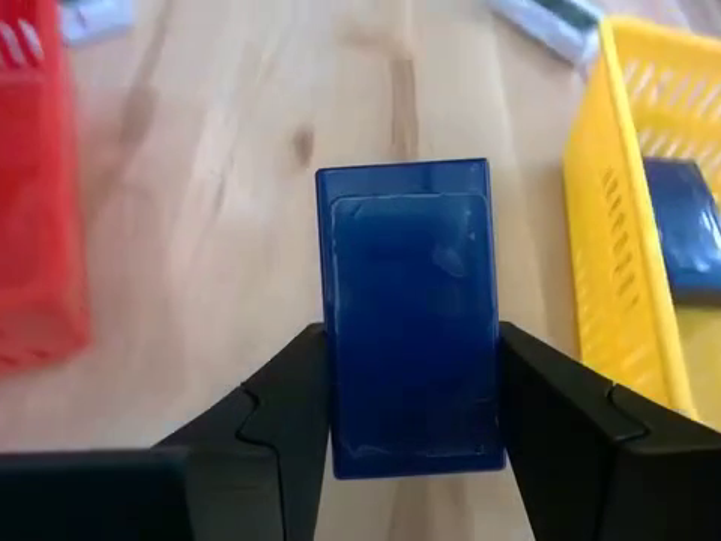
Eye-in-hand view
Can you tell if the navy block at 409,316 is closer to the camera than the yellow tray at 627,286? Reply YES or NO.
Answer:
YES
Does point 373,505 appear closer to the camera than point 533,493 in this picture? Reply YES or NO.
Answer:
NO
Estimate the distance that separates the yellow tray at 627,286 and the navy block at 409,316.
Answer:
They're about 7.5cm apart.
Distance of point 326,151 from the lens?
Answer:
I'd say 19.9cm.
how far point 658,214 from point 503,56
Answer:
They're about 11.8cm apart.
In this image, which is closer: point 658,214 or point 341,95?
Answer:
Point 658,214, by the look of it.
